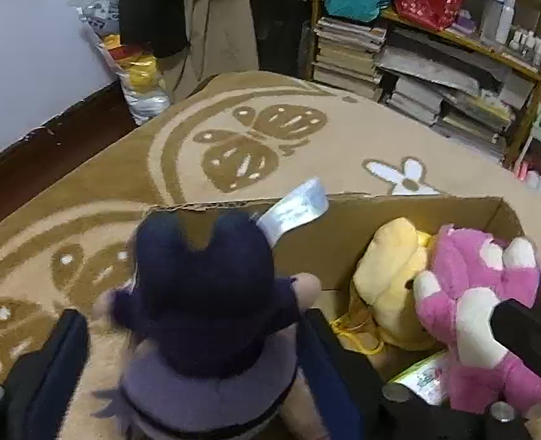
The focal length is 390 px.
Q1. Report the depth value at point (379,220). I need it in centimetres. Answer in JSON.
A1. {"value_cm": 24.0}

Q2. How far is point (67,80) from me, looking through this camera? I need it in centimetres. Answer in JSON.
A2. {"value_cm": 104.4}

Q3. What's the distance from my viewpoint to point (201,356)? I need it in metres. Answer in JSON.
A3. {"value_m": 0.107}

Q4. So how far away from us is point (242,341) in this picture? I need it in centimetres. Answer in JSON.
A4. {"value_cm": 10.8}

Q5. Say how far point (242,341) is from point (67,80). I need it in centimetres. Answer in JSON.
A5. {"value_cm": 121.8}

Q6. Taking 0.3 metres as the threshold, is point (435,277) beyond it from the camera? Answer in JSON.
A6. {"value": false}

